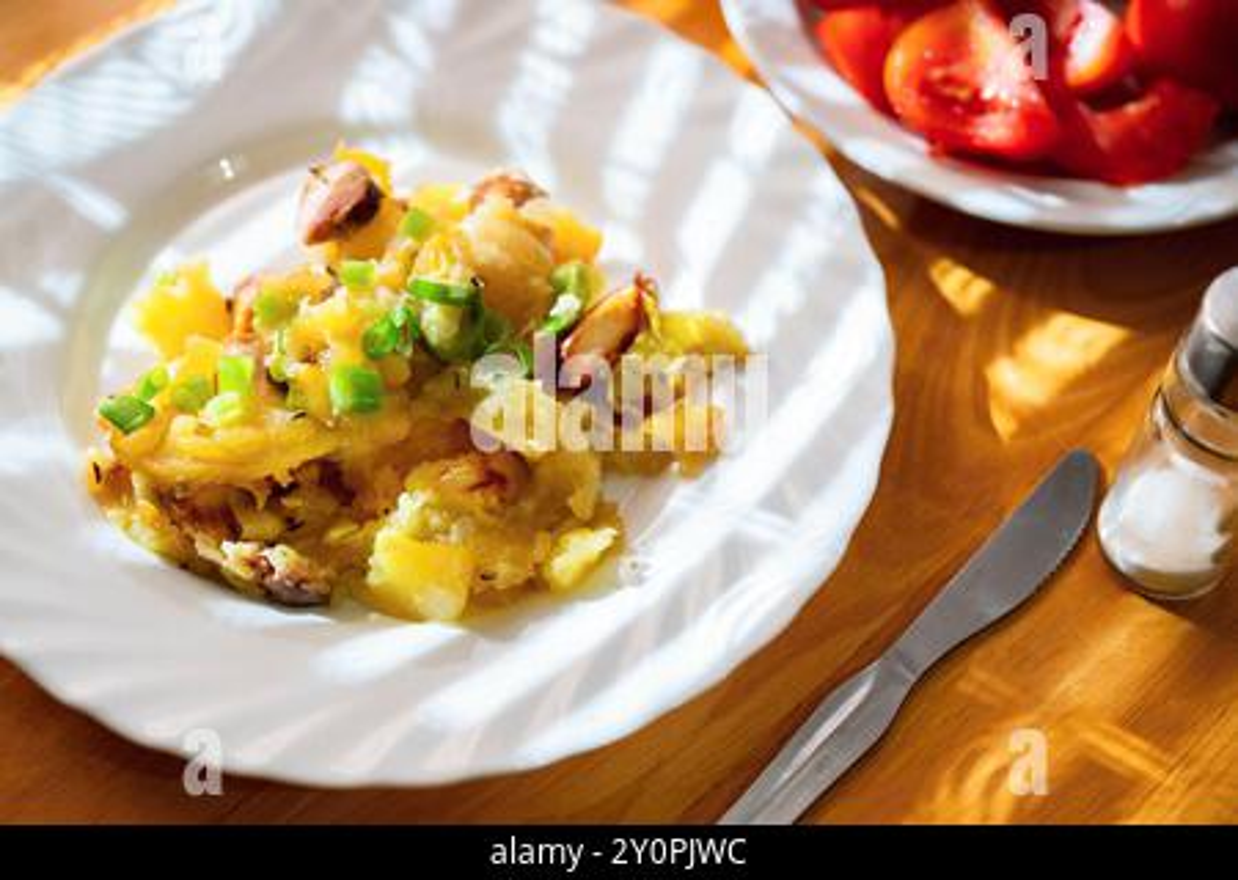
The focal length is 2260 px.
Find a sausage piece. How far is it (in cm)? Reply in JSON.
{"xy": [337, 202], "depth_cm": 59.7}
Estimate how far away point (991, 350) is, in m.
0.629
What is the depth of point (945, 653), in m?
0.559
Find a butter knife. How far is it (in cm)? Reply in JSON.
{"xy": [925, 644], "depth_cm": 55.8}
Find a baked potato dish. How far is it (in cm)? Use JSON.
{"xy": [400, 400], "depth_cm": 57.1}
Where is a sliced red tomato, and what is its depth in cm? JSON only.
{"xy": [1134, 136], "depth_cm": 63.5}
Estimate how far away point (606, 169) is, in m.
0.642
